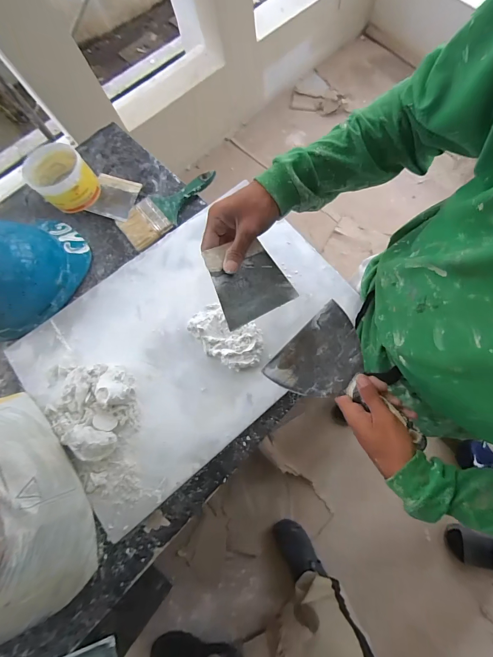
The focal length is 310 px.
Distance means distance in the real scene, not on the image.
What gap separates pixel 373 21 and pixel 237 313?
2.335 meters

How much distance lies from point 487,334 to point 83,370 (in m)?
0.622

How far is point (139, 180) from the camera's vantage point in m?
0.731

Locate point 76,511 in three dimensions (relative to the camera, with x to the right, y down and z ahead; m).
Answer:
(-0.252, 0.275, 0.538)

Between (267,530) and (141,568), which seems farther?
(267,530)

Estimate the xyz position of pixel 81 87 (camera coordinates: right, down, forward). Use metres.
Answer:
(-0.586, -0.881, 1.142)

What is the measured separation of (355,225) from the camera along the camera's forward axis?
141.1 cm

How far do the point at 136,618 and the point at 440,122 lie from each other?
1530 millimetres

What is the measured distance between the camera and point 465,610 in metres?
1.117

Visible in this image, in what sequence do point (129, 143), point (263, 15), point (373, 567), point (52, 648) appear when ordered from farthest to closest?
point (263, 15) → point (373, 567) → point (129, 143) → point (52, 648)

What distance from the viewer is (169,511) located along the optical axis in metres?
0.573

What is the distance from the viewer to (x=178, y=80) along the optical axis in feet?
4.397

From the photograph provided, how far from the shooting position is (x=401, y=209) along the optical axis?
1.336 m

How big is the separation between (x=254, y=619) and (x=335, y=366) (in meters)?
1.243

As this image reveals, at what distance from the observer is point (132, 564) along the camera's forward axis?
0.566 metres

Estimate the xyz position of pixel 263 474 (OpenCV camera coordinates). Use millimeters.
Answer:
(82, 578, 1311)

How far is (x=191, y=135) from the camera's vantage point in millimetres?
1533

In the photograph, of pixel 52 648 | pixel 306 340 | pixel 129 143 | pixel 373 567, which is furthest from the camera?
pixel 373 567

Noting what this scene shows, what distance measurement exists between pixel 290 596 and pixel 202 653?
338 millimetres

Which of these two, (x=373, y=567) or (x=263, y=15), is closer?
(x=373, y=567)

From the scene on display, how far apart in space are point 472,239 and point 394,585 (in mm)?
1389

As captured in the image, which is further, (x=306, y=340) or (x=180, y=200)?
(x=180, y=200)

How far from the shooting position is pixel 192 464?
1.881ft
